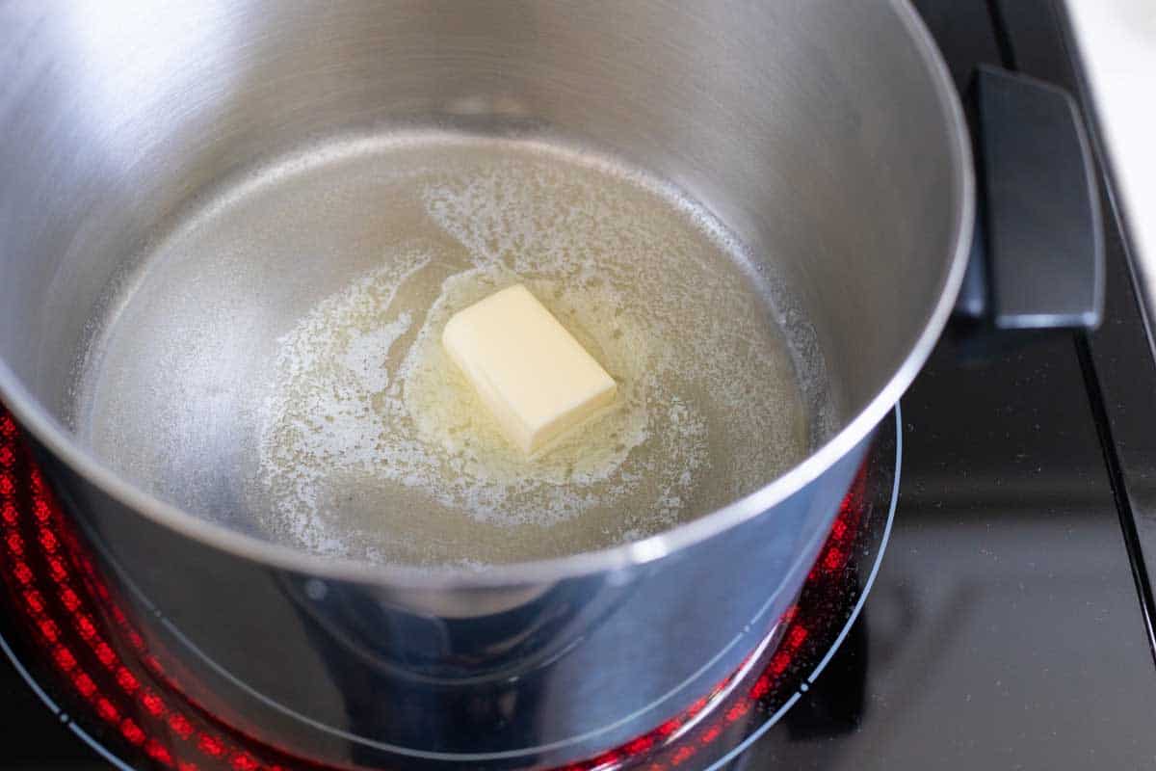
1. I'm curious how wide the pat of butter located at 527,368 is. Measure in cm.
2.9 centimeters
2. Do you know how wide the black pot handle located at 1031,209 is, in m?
0.029 meters
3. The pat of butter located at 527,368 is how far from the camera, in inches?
17.9 inches
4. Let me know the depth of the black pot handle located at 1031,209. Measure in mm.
409 millimeters
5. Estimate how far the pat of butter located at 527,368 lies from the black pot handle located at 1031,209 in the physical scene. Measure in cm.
13.4 centimeters
